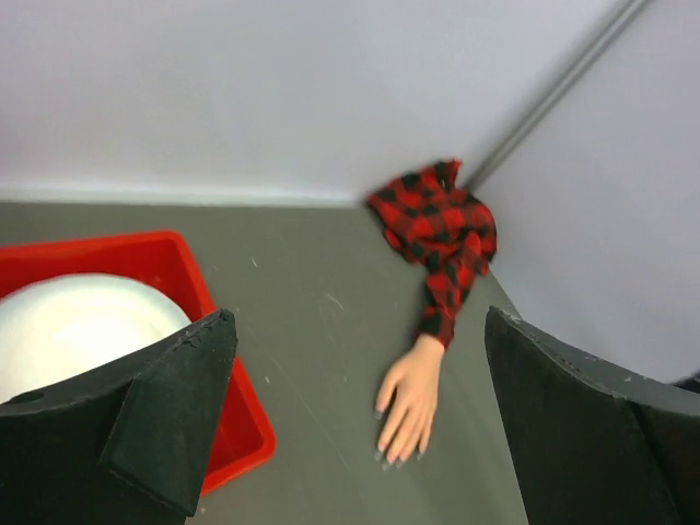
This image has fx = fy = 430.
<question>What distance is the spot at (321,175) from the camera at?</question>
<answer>777 mm</answer>
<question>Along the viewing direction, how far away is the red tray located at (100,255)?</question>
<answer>467 mm</answer>
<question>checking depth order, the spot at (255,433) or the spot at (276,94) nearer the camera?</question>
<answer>the spot at (255,433)</answer>
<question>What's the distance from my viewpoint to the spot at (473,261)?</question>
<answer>861 mm</answer>
